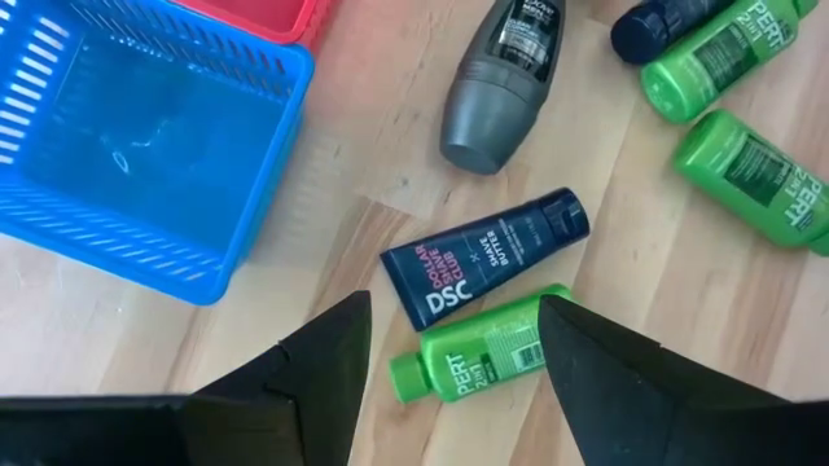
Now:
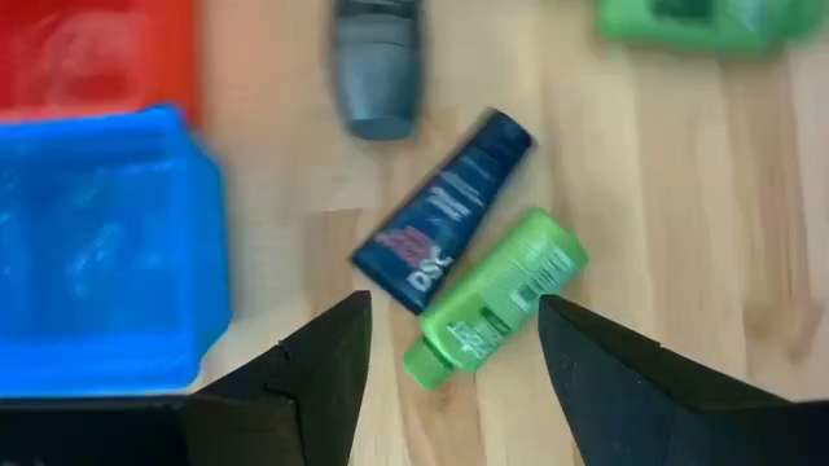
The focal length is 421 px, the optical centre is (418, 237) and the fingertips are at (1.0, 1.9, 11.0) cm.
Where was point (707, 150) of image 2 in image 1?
[713, 303]
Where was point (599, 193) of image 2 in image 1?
[613, 298]
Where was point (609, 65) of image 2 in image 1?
[669, 196]
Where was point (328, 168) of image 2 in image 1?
[398, 167]
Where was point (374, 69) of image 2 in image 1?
[490, 108]
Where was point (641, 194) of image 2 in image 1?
[646, 316]
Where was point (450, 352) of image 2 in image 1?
[436, 377]
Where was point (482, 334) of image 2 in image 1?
[472, 374]
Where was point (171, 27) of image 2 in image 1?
out of view
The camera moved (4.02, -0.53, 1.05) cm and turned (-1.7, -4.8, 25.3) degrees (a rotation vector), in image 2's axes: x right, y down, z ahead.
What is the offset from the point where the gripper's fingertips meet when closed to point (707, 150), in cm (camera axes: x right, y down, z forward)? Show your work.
In image 1: (713, 303)
Lens distortion: small
Corrected for the turn = (713, 303) rotated by (1.7, 4.8, -25.3) degrees = (765, 146)
Shift in x = 765 - 707 = 58 px
Pixels from centre = 765 - 418 = 347 px
Depth = (focal length × move right - pixels from centre × move ahead) / shift = (421 × 4.02 - 347 × 1.05) / 58 = (1692.42 - 364.35) / 58 = 1328.07 / 58 = 22.9 cm
Right of the camera ≈ 16.0 cm
Down from the camera ≈ -4.8 cm
Offset = (right, down, depth) - fingertips = (16.0, -4.8, 22.9) - (1.0, 1.9, 11.0) = (15.0, -6.7, 11.9) cm
If I closed now, would that point be between the fingertips? no
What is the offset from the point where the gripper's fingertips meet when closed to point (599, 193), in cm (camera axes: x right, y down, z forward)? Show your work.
In image 1: (613, 298)
Lens distortion: small
Corrected for the turn = (613, 298) rotated by (1.7, 4.8, -25.3) degrees = (662, 187)
Shift in x = 662 - 599 = 63 px
Pixels from centre = 662 - 418 = 244 px
Depth = (focal length × move right - pixels from centre × move ahead) / shift = (421 × 4.02 - 244 × 1.05) / 63 = (1692.42 - 256.2) / 63 = 1436.22 / 63 = 22.8 cm
Right of the camera = (x - centre x) × depth / focal length = (599 - 418) × 22.8 / 421 = 9.8 cm
Down from the camera = (y - centre y) × depth / focal length = (193 - 237) × 22.8 / 421 = -2.4 cm
Offset = (right, down, depth) - fingertips = (9.8, -2.4, 22.8) - (1.0, 1.9, 11.0) = (8.8, -4.3, 11.8) cm
If I closed now, would that point be between the fingertips? no
